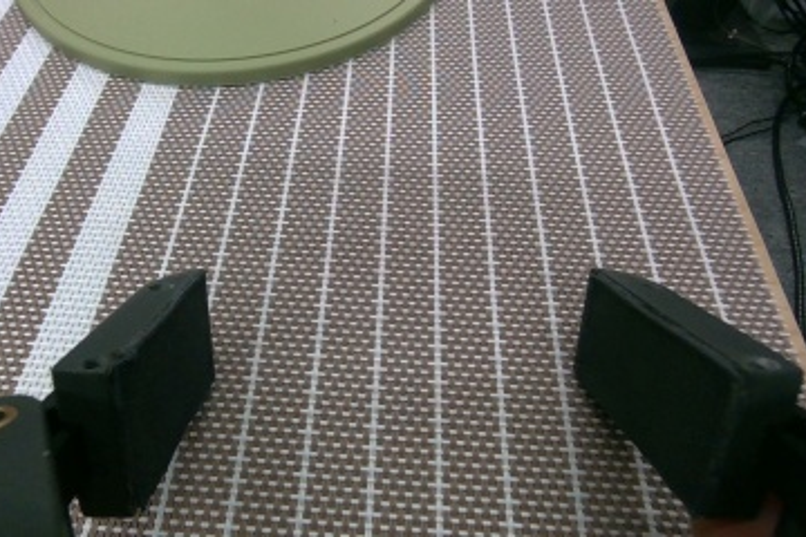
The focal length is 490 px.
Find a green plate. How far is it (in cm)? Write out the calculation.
Location: (180, 41)
Opposite edges: (52, 42), (383, 42)
Apparent size = 383 − 52 = 331 px
Real size ≈ 10.5 cm
Depth = focal length × real size / apparent size = 490 × 10.5 / 331 = 15.5 cm
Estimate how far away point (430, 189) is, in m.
0.13
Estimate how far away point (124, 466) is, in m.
0.06
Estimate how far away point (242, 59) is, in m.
0.15
